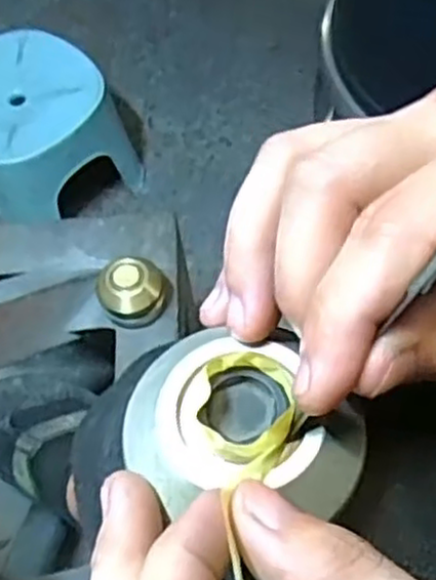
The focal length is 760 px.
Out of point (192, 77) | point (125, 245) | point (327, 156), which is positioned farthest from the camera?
point (192, 77)

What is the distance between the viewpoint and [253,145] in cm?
111.8

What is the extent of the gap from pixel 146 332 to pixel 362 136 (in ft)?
1.760

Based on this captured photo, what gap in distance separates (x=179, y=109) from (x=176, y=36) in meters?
0.148

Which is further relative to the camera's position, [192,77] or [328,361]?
[192,77]

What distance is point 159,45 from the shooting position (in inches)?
48.55

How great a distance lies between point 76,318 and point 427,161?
570 mm

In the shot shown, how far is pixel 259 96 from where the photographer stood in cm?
115.1

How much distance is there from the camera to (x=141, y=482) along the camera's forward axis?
18.3 cm

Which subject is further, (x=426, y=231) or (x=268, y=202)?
(x=268, y=202)

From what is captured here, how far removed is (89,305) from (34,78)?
0.421m

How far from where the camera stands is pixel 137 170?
111.4cm

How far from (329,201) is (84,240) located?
2.000 feet

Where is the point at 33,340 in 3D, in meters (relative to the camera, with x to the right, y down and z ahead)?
(-0.167, 0.046, 0.690)

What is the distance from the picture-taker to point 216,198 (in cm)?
108.2

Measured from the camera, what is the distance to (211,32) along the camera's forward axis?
4.024 ft

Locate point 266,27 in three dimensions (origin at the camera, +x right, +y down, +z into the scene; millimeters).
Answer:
(77, -417, 1216)

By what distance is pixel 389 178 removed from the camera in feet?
0.558

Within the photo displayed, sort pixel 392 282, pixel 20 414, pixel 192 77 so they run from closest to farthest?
pixel 392 282 < pixel 20 414 < pixel 192 77

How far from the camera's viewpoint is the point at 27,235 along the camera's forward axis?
2.522 ft

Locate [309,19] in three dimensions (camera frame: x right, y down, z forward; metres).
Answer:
(0.146, -0.430, 1.219)

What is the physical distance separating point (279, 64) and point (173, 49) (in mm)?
180
